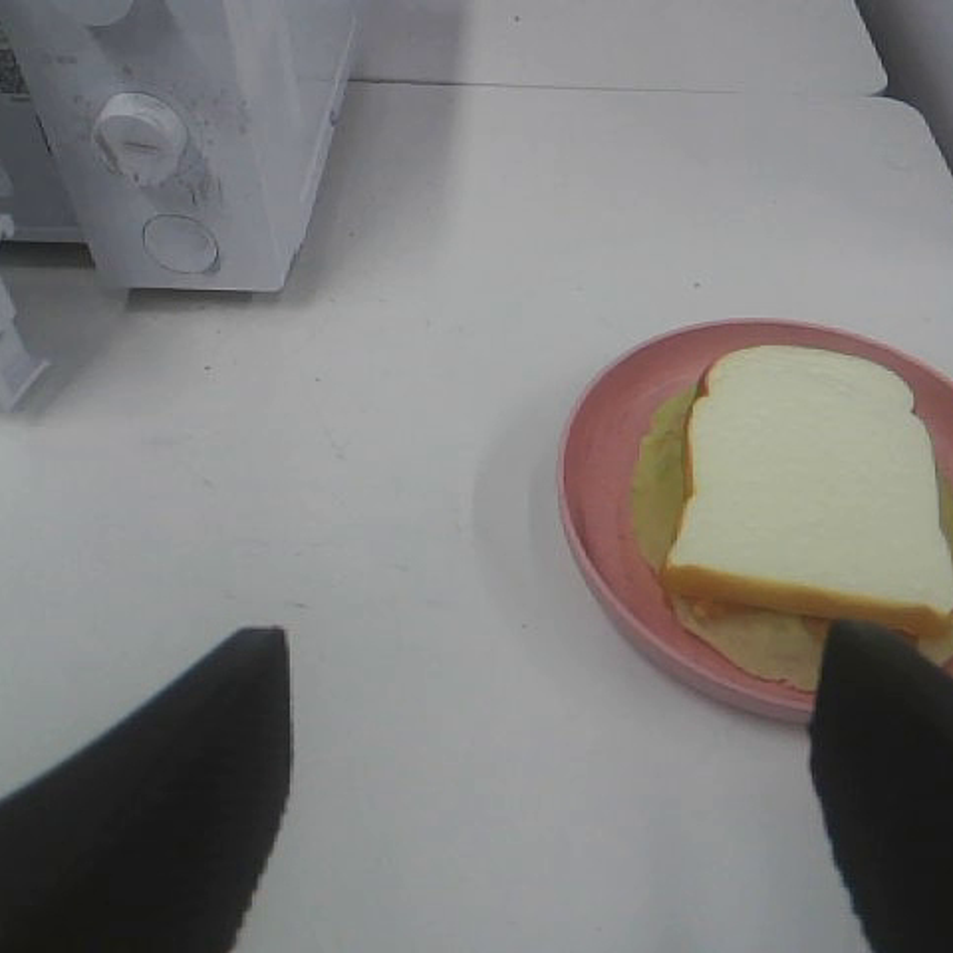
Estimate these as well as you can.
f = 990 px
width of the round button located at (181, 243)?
about 3.7 cm
